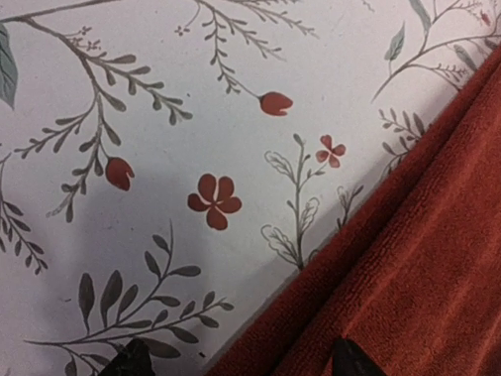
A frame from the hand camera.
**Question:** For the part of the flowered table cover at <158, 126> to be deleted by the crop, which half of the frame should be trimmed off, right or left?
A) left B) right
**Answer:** A)

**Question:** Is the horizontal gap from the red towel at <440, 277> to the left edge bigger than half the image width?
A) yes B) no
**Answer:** A)

